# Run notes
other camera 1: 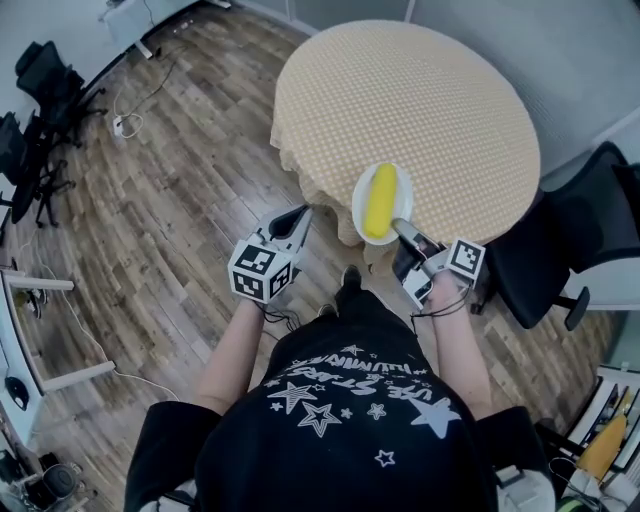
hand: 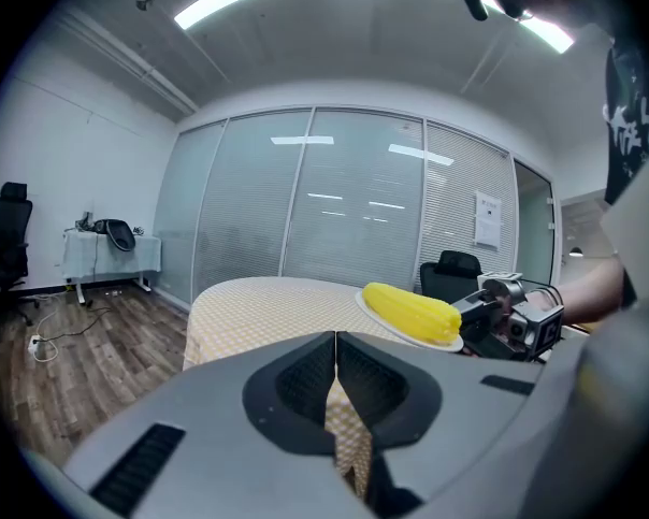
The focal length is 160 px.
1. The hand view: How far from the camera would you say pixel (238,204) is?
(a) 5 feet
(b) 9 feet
a
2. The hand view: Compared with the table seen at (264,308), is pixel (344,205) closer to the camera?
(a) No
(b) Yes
a
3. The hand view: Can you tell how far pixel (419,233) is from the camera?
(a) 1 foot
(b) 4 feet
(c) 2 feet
b
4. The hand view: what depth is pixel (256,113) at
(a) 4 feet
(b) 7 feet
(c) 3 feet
a
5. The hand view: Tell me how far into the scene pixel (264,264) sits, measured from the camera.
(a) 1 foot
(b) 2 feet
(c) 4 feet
c
